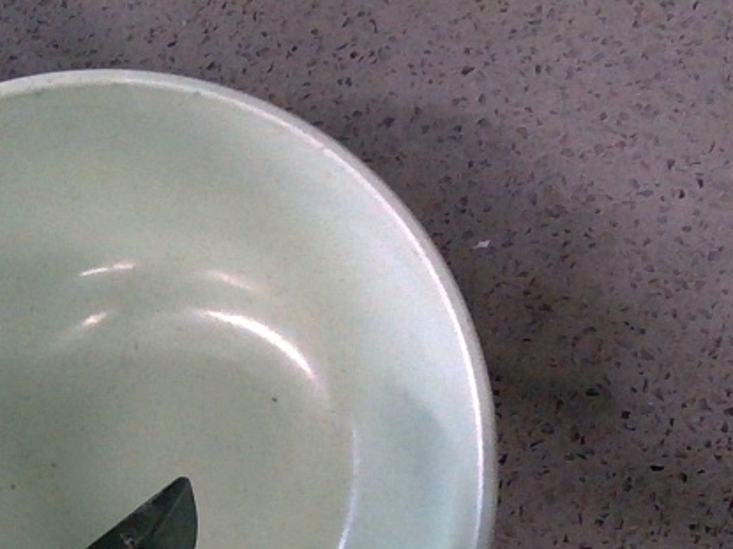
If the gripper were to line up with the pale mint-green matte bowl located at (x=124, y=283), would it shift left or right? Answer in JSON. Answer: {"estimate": "left"}
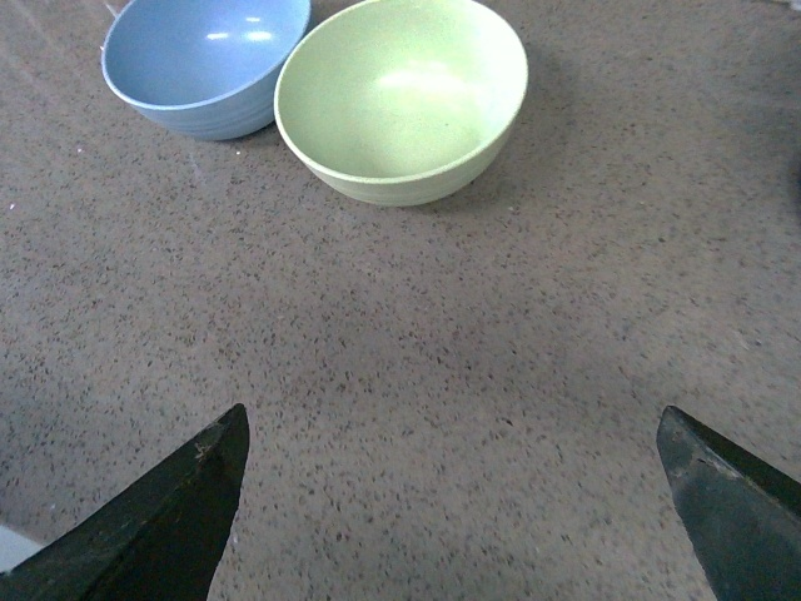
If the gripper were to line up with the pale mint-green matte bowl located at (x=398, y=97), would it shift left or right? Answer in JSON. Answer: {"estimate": "left"}
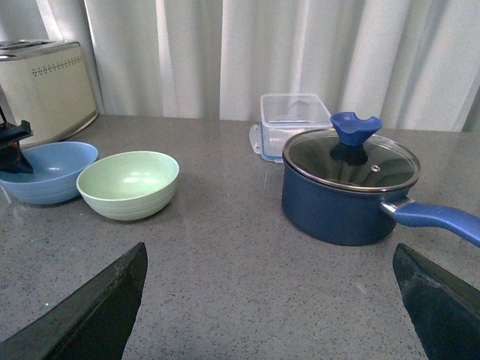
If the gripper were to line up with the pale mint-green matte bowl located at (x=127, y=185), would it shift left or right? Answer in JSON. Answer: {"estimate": "left"}
